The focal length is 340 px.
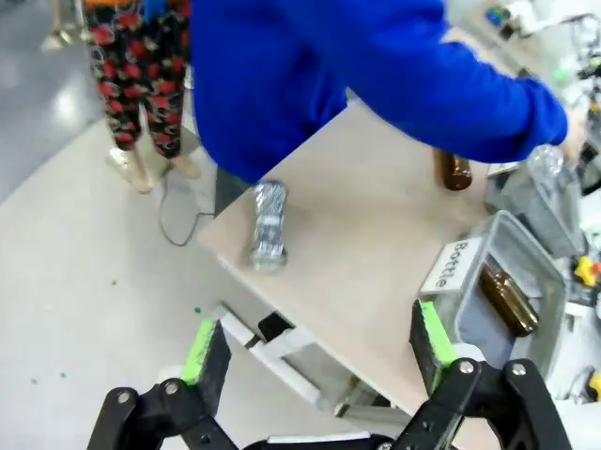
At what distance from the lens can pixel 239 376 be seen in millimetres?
1139

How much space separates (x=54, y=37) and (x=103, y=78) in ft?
4.617

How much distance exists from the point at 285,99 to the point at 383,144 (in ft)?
0.677

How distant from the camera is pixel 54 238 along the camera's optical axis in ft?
3.696

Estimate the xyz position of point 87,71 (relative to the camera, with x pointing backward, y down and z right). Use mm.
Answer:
(-1494, -888, -1191)

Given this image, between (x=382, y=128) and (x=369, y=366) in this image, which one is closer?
(x=369, y=366)

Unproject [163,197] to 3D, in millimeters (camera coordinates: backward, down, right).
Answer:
(-1345, -138, -574)

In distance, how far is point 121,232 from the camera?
1.227 metres

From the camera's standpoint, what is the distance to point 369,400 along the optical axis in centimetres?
109.3

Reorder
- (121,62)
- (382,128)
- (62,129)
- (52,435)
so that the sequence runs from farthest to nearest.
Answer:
(62,129) → (52,435) → (121,62) → (382,128)

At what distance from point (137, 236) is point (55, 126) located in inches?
30.89

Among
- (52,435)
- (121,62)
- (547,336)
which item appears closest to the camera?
(547,336)

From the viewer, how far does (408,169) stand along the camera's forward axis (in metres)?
0.584

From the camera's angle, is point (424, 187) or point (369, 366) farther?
point (424, 187)

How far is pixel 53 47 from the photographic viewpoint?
1.471 metres

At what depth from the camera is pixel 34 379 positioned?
2.911 ft

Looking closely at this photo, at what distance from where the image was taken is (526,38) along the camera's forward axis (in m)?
1.780

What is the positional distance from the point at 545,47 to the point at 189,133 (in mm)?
2699

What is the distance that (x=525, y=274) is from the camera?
54.7cm

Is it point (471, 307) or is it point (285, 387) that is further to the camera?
point (285, 387)

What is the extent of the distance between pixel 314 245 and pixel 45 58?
214.1cm

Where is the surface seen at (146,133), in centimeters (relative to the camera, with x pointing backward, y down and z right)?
(-143.2, -45.0, -71.6)

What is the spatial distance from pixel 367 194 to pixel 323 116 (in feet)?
0.532
